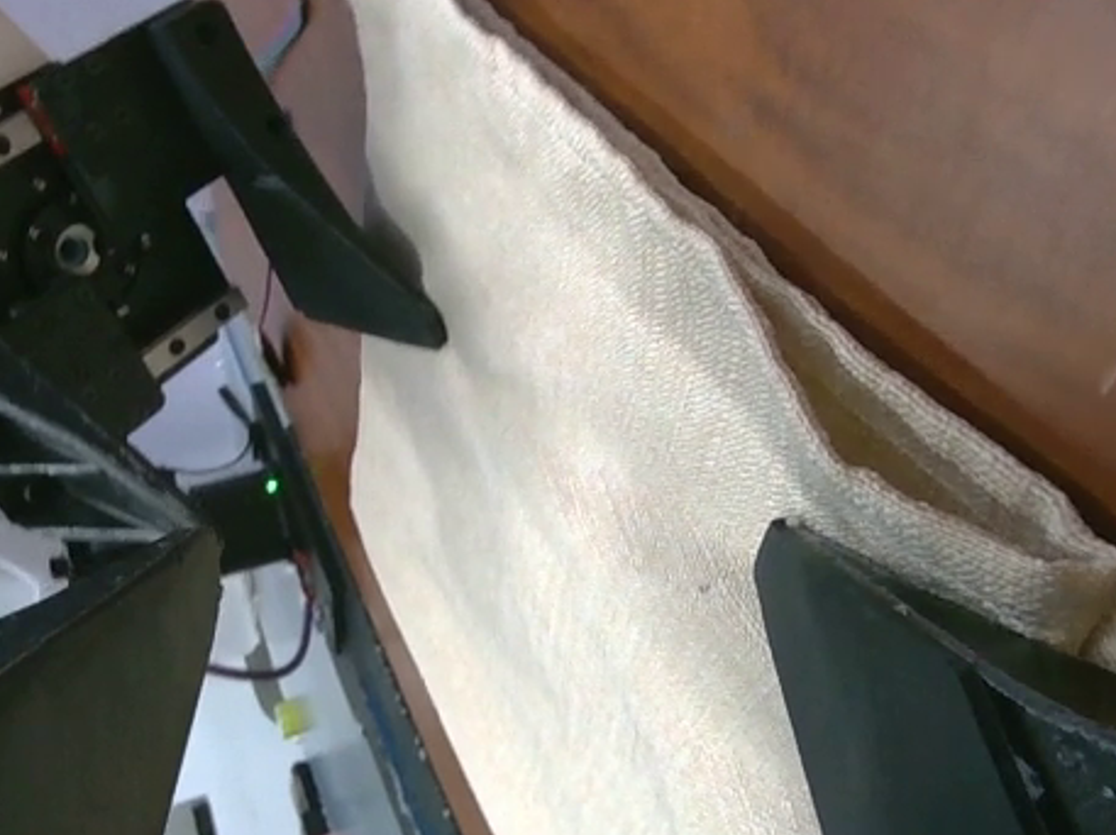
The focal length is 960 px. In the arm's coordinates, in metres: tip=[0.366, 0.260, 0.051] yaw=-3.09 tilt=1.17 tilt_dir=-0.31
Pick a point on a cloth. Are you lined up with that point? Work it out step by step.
Cloth: at (572, 474)
Going straight down, the gripper lands at: (707, 482)
Gap right in the picture ≈ -0.045 m
Gap up in the picture ≈ -0.027 m
Picture right, in the arm's axes = (cos(yaw), sin(yaw)) = (cos(-3.09), sin(-3.09)) = (-0.999, -0.052)
Picture up, in the arm's axes = (-sin(yaw), cos(yaw)) = (0.052, -0.999)
Move = gap right · picture right + gap up · picture up = -0.045 · (-0.999, -0.052) + (-0.027) · (0.052, -0.999) = (0.044, 0.029) m
Goal = tip + move = (0.366, 0.260) + (0.044, 0.029) = (0.410, 0.289) m
Length of the move = √(0.044² + 0.029²) = 0.053 m
Lined up (within 0.02 m)? 0.053 ≥ 0.02, so no
